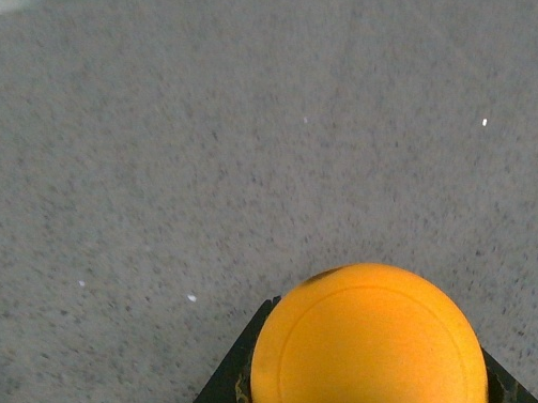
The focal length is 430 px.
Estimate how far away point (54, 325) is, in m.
0.199
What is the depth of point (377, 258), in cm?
23.4
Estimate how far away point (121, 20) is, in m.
0.332
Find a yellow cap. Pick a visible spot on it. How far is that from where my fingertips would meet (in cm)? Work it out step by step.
Where the fingertips would meet: pixel (340, 307), depth ≈ 10.2 cm
Yellow cap: pixel (369, 372), depth ≈ 6.7 cm
Forward = object depth − fingertip depth = 6.7 − 10.2 = -3.5 cm
Right of the fingertips ≈ 0.2 cm
Down from the fingertips ≈ 0.3 cm
Distance = √(forward² + right² + down²) = √((-3.5)² + 0.2² + 0.3²) = 3.5 cm
